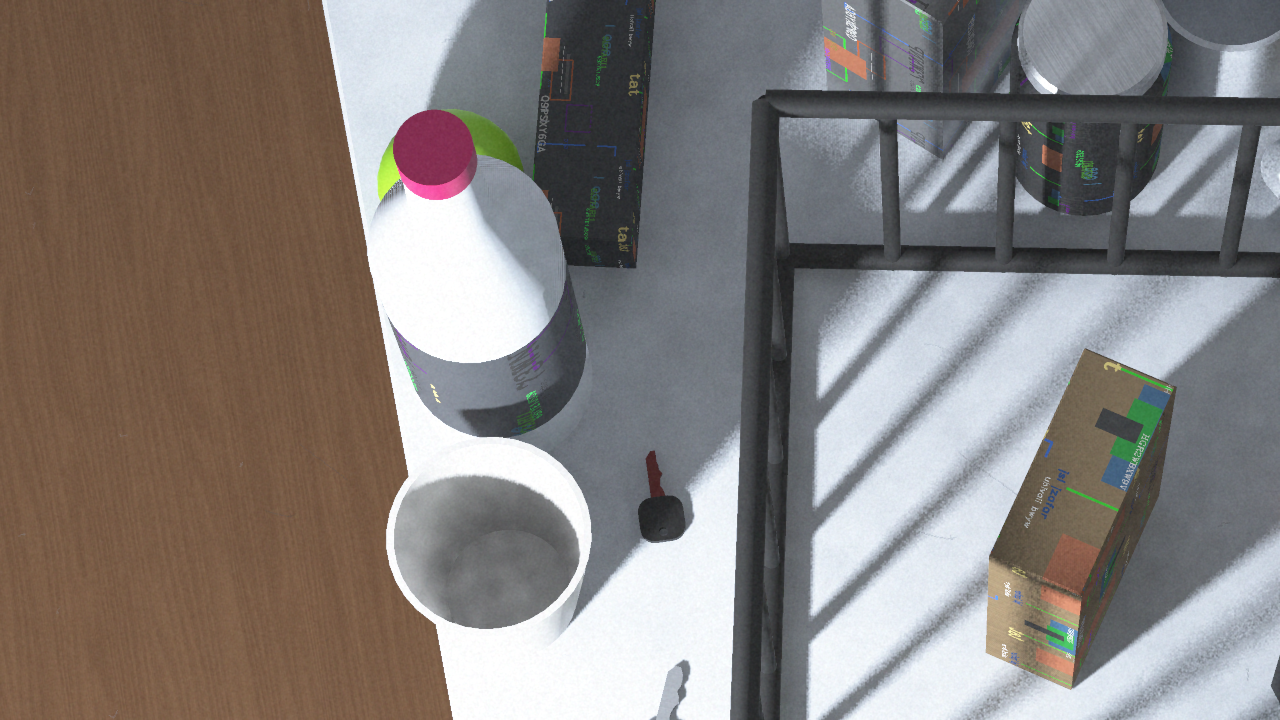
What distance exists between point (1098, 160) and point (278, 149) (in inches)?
35.55

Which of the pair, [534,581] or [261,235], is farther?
[261,235]

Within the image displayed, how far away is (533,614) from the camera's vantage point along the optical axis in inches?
79.12

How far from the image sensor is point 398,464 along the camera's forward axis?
107.13 inches

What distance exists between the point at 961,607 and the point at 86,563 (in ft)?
2.772

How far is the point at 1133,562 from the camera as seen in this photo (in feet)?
6.575

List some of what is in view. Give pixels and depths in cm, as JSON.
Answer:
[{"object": "jar", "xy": [1087, 66], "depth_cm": 191.9}, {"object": "bottle", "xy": [478, 291], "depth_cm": 183.7}]

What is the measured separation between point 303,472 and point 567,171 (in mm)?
727

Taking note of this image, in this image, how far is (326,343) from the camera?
2745 mm

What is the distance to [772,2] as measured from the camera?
208.8 cm

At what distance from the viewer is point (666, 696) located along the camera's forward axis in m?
1.997

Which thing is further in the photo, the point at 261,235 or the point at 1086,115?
the point at 261,235

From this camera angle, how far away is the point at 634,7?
2050mm

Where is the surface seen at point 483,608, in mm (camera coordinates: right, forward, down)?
(-67, 2012, 106)

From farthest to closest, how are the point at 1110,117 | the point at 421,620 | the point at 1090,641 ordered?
1. the point at 421,620
2. the point at 1090,641
3. the point at 1110,117

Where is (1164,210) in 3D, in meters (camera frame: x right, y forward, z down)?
(0.227, 2.049, -0.065)

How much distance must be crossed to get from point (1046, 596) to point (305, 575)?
3.009 feet

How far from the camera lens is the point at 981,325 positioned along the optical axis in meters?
2.039
